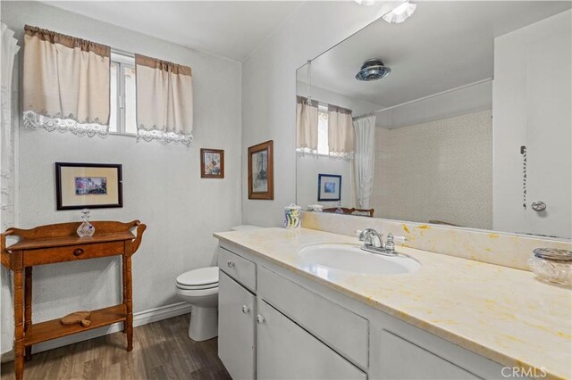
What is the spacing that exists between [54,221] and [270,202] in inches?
65.0

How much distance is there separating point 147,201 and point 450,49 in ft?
7.84

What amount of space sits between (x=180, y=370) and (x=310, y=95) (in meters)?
2.07

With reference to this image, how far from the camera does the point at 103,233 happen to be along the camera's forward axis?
2.07 metres

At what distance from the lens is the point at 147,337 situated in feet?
6.79

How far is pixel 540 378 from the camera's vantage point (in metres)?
0.41

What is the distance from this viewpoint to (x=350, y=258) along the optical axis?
1.30 metres

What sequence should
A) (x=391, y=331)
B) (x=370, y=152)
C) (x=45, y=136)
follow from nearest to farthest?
(x=391, y=331)
(x=370, y=152)
(x=45, y=136)

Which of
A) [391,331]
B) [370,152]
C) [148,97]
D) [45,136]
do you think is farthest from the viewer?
[148,97]

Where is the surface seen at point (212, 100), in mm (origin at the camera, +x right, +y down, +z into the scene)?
(-757, -922, 2664)

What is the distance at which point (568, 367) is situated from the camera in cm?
39

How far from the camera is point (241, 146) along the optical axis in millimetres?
2828

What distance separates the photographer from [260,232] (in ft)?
5.54

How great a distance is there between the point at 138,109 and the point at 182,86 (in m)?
0.45

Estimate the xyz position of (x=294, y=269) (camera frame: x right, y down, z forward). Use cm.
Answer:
(3, 29, 94)

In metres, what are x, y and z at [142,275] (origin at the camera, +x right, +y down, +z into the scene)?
(-1.26, 0.75, 2.28)

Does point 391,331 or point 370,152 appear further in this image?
point 370,152

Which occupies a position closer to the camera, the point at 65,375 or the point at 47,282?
the point at 65,375

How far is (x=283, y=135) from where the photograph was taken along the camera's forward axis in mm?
2186

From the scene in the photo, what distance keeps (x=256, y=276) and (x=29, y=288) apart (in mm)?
1788

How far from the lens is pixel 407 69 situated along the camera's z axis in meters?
1.32

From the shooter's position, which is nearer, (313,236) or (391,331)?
(391,331)

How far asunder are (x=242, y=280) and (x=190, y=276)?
3.17 ft
